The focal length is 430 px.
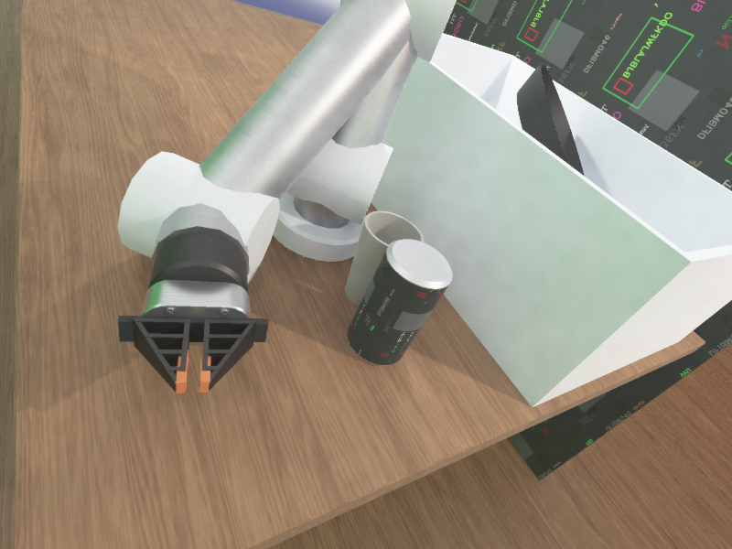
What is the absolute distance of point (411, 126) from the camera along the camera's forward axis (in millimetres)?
592

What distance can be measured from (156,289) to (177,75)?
64.6cm

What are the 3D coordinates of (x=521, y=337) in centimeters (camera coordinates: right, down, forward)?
(17.3, 7.0, 47.7)

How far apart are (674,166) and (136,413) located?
0.796m

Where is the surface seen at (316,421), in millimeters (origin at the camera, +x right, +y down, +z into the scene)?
(-43, 128, 371)

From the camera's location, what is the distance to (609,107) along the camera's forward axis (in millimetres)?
1028

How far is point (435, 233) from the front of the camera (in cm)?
57.2

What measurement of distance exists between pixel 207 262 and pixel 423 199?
354mm

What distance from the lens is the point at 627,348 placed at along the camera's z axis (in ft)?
1.621

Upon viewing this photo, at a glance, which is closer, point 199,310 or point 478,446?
point 199,310

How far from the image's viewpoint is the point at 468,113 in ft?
1.667

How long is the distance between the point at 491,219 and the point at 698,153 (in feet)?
2.304

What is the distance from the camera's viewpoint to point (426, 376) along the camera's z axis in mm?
453

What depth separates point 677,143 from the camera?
92.0 cm

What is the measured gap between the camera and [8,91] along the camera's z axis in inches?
70.31

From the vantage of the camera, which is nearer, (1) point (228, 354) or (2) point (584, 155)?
(1) point (228, 354)

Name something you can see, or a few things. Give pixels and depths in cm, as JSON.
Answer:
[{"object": "can", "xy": [398, 301], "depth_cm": 38.1}]

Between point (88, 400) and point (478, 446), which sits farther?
point (478, 446)
